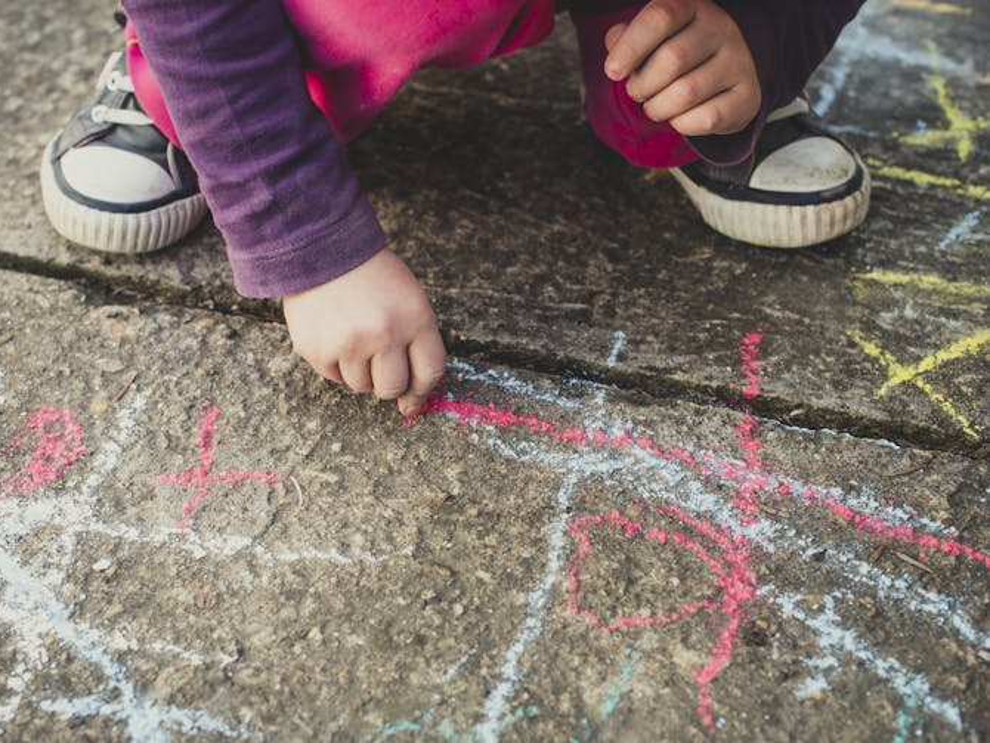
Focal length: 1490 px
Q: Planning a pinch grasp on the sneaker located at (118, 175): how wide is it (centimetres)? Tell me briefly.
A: The real-world width of the sneaker located at (118, 175) is close to 6.6 cm.
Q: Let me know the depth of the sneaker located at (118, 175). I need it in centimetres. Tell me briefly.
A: The sneaker located at (118, 175) appears at a camera distance of 65.4 cm.
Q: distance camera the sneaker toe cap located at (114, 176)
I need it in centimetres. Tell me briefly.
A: From the lens, the sneaker toe cap located at (114, 176) is about 65.4 cm away.
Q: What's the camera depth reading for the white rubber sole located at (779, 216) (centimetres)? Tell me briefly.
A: The range from the camera to the white rubber sole located at (779, 216) is 65.0 cm.
